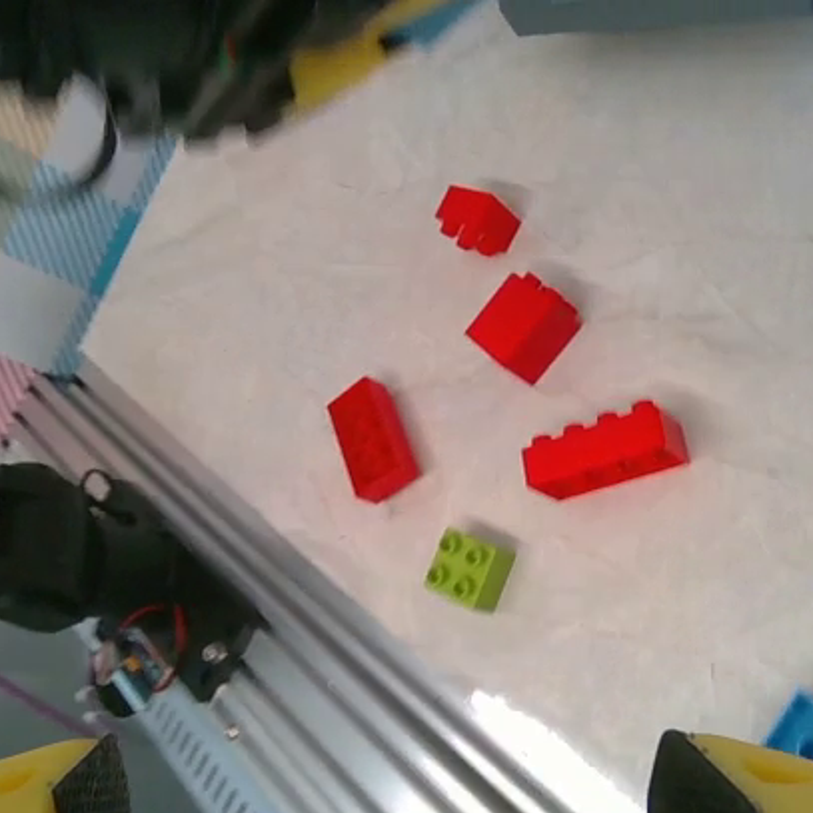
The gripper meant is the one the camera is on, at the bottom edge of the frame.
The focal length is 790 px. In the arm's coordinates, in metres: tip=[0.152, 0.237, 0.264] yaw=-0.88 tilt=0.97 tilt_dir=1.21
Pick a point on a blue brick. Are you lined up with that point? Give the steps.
Blue brick: at (812, 730)
Spot straight below the gripper: (793, 760)
Offset right in the picture ≈ 0.010 m
Offset up in the picture ≈ 0.010 m
Picture right, in the arm's axes = (cos(yaw), sin(yaw)) = (cos(-0.88), sin(-0.88)) = (0.637, -0.771)
Picture up, in the arm's axes = (-sin(yaw), cos(yaw)) = (0.771, 0.637)
Move = offset right · picture right + offset up · picture up = 0.010 · (0.637, -0.771) + 0.010 · (0.771, 0.637) = (0.014, -0.001) m
Goal = tip + move = (0.152, 0.237) + (0.014, -0.001) = (0.166, 0.236) m
Length of the move = √(0.014² + (-0.001)²) = 0.014 m
Lined up (within 0.02 m)? 0.014 < 0.02, so yes
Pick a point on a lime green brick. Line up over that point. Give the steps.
Lime green brick: at (470, 570)
Spot straight below the gripper: (793, 760)
Offset right in the picture ≈ -0.123 m
Offset up in the picture ≈ 0.087 m
Picture right, in the arm's axes = (cos(yaw), sin(yaw)) = (cos(-0.88), sin(-0.88)) = (0.637, -0.771)
Picture up, in the arm's axes = (-sin(yaw), cos(yaw)) = (0.771, 0.637)
Move = offset right · picture right + offset up · picture up = -0.123 · (0.637, -0.771) + 0.087 · (0.771, 0.637) = (-0.011, 0.150) m
Goal = tip + move = (0.152, 0.237) + (-0.011, 0.150) = (0.141, 0.387) m
Length of the move = √((-0.011)² + 0.150²) = 0.150 m
Lined up before moving (within 0.02 m)? 0.150 ≥ 0.02, so no
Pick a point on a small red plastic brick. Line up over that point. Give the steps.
Small red plastic brick: at (372, 438)
Spot straight below the gripper: (793, 760)
Offset right in the picture ≈ -0.178 m
Offset up in the picture ≈ 0.168 m
Picture right, in the arm's axes = (cos(yaw), sin(yaw)) = (cos(-0.88), sin(-0.88)) = (0.637, -0.771)
Picture up, in the arm's axes = (-sin(yaw), cos(yaw)) = (0.771, 0.637)
Move = offset right · picture right + offset up · picture up = -0.178 · (0.637, -0.771) + 0.168 · (0.771, 0.637) = (0.016, 0.244) m
Goal = tip + move = (0.152, 0.237) + (0.016, 0.244) = (0.168, 0.481) m
Length of the move = √(0.016² + 0.244²) = 0.245 m
Lined up before moving (within 0.02 m)? 0.245 ≥ 0.02, so no
